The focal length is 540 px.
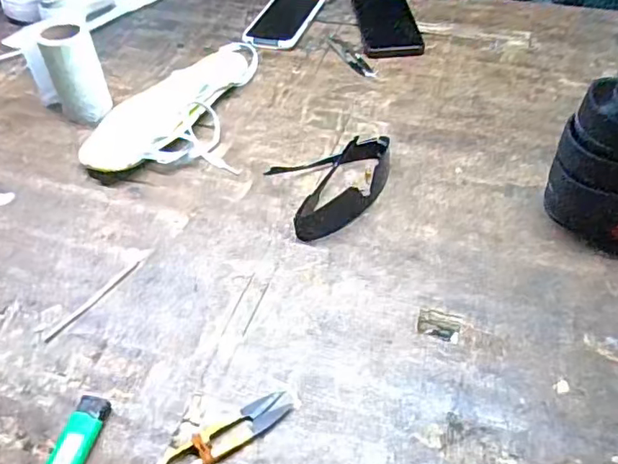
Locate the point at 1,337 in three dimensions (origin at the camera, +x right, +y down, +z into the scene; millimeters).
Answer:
(-247, 85, 435)

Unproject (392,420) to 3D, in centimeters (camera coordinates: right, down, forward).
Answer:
(5.8, 13.2, 37.7)

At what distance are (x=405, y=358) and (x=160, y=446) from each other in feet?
0.61

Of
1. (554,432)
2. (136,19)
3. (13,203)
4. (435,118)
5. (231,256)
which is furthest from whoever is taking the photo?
(136,19)

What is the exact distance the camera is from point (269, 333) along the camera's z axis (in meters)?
0.43

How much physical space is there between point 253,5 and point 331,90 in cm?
24.9

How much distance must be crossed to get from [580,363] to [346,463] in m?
0.19

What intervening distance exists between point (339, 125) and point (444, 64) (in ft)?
0.57

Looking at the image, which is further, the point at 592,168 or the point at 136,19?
the point at 136,19

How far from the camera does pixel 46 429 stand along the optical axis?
0.38 metres

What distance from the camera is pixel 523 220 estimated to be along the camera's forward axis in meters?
0.49

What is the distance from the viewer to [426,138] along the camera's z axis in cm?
58.3

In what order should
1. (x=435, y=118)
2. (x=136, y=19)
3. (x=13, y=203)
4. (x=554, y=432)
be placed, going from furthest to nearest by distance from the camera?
(x=136, y=19), (x=435, y=118), (x=13, y=203), (x=554, y=432)

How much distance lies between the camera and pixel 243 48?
70.9 cm

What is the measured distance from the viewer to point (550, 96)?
0.62 meters

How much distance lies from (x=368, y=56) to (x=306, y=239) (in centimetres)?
31.6

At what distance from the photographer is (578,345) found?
0.41 m

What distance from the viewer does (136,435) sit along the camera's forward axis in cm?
37.9

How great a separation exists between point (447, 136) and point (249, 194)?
224mm

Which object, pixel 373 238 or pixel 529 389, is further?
pixel 373 238

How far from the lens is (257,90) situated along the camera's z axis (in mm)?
655

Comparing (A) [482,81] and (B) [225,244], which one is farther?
(A) [482,81]

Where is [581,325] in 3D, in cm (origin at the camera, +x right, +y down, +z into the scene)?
(21.2, 7.2, 41.9)
